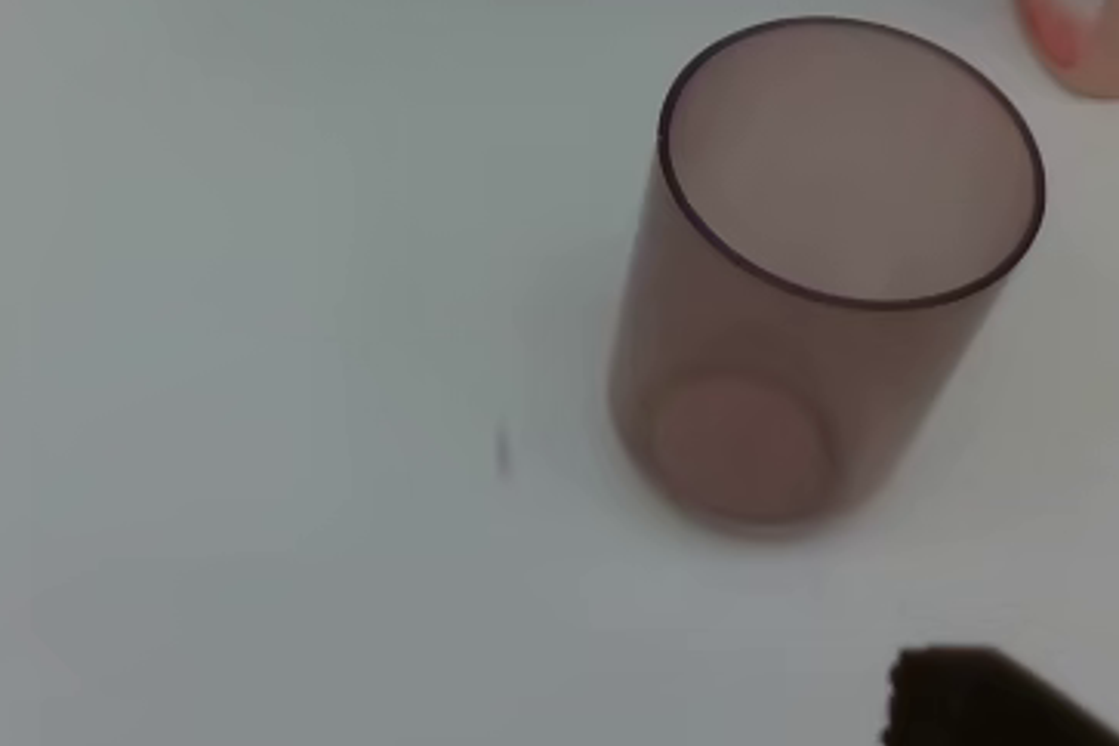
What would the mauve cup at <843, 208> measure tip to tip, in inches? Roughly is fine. That's around 4 inches.
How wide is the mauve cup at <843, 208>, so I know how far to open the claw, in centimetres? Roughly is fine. I'd say 6 centimetres.
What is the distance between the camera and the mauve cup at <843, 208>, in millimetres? Looks like 377 millimetres.
